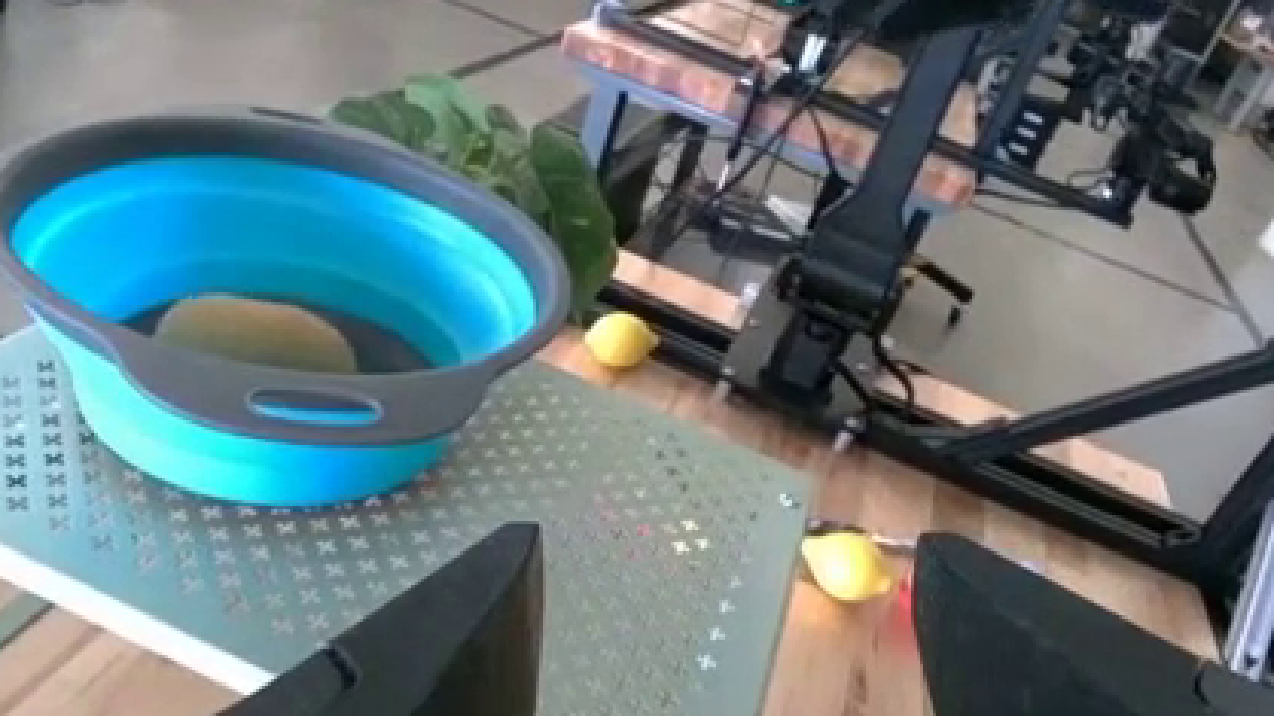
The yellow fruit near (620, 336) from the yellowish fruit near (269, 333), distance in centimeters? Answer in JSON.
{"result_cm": 40.8}
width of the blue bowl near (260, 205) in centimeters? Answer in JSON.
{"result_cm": 16.8}
